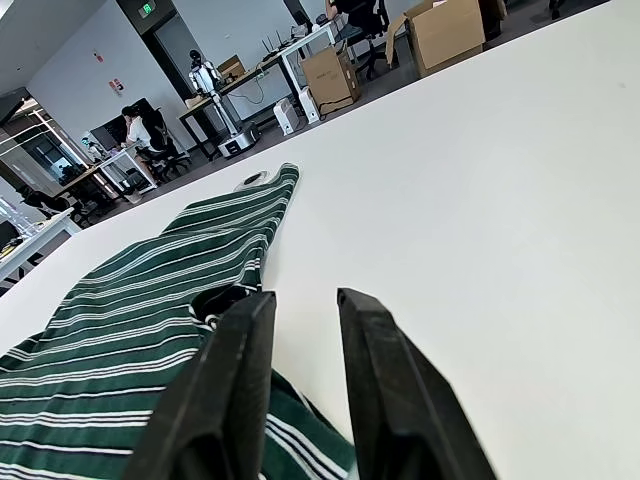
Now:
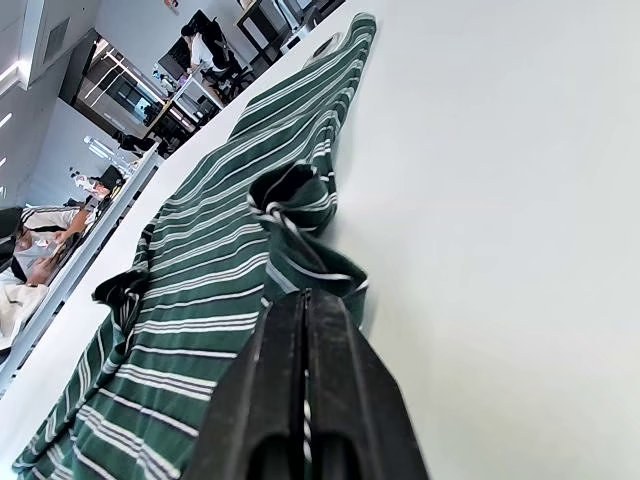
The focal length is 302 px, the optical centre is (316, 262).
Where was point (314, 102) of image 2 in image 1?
[247, 219]
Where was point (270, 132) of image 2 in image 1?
[205, 236]
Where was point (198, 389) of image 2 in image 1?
out of view
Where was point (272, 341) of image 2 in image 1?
on the gripper
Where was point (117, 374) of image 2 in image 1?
out of view
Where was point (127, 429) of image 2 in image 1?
out of view
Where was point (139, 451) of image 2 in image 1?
out of view
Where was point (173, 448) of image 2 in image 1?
out of view
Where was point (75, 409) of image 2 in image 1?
out of view
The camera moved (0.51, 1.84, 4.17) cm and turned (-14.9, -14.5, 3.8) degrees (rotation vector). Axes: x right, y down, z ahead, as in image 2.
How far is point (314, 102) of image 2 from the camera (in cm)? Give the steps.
Match in image 1: (247, 219)
Lens distortion: small
With the camera's turn undone = (247, 219) rotated by (14.9, 14.5, -3.8) degrees = (317, 138)
Parallax in y = 138 - 102 = 36 px
Pixels from centre = 138 - 262 = -124 px
Depth = (focal length · move down - pixels from centre · move ahead) / parallax = (302 · 1.84 - (-124) · 4.17) / 36 = (555.68 - (-517.08)) / 36 = 1072.76 / 36 = 29.8 cm
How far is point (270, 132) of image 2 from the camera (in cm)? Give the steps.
Match in image 1: (205, 236)
Lens distortion: small
With the camera's turn undone = (205, 236) rotated by (14.9, 14.5, -3.8) degrees = (279, 162)
Parallax in y = 162 - 132 = 30 px
Pixels from centre = 162 - 262 = -100 px
Depth = (focal length · move down - pixels from centre · move ahead) / parallax = (302 · 1.84 - (-100) · 4.17) / 30 = (555.68 - (-417)) / 30 = 972.68 / 30 = 32.4 cm
